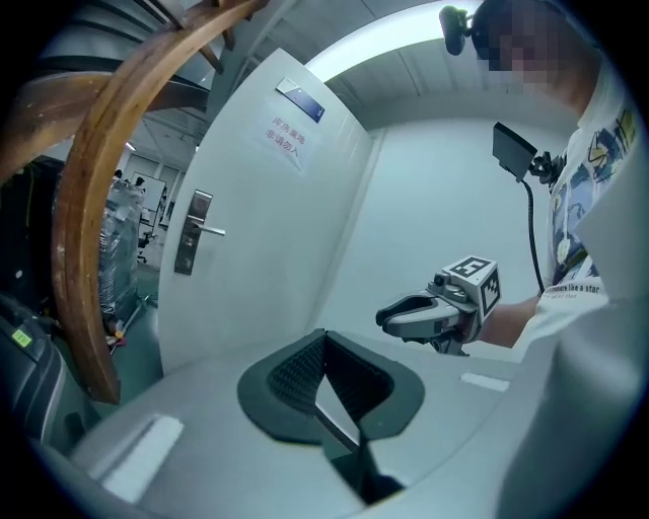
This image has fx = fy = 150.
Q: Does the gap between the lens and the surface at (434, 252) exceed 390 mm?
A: Yes.
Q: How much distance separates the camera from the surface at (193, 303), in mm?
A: 515 mm.
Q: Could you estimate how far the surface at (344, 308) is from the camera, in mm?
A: 839 mm.
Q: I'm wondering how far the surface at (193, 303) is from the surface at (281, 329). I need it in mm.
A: 494 mm.
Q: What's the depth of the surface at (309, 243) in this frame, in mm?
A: 811 mm.
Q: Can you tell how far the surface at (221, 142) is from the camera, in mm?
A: 432 mm.
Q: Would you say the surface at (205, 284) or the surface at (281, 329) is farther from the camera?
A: The surface at (281, 329).
